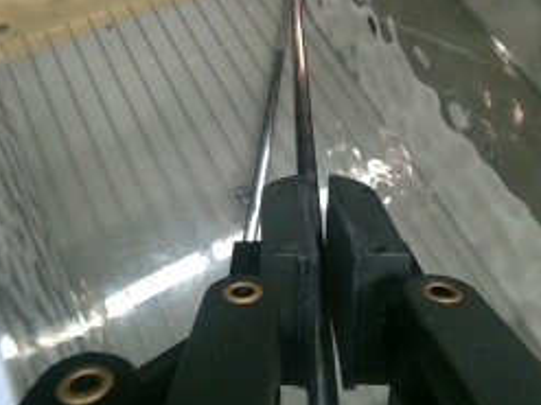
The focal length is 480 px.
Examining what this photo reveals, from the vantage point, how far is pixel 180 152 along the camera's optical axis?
0.658 ft

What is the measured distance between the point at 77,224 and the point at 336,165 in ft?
0.35

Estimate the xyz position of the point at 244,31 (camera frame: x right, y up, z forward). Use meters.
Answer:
(-0.013, 0.083, 0.229)

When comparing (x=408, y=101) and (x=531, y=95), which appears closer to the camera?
(x=531, y=95)

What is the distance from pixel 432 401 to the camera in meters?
0.06

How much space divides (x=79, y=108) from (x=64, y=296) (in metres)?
0.08

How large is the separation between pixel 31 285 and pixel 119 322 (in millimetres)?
47

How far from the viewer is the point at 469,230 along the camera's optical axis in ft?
0.64

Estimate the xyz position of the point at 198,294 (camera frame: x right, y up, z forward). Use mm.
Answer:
(-27, -34, 179)

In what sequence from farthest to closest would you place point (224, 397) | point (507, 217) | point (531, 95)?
point (507, 217) > point (531, 95) > point (224, 397)

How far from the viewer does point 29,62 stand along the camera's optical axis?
0.21 meters

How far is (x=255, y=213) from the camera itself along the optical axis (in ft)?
0.64

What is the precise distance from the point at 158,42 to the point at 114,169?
6.9 cm

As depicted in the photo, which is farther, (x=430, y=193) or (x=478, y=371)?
(x=430, y=193)

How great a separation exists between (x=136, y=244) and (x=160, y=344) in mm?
39

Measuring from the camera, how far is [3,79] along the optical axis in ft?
0.68

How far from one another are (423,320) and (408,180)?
0.15 metres

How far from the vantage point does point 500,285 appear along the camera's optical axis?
0.621 ft

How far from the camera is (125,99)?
0.683 ft

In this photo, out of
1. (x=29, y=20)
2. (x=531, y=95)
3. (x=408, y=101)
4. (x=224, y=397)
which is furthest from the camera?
(x=29, y=20)

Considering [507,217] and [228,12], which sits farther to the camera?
[228,12]

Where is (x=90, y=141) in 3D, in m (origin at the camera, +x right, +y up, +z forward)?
(-0.075, 0.026, 0.199)

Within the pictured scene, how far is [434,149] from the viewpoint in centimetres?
19.4
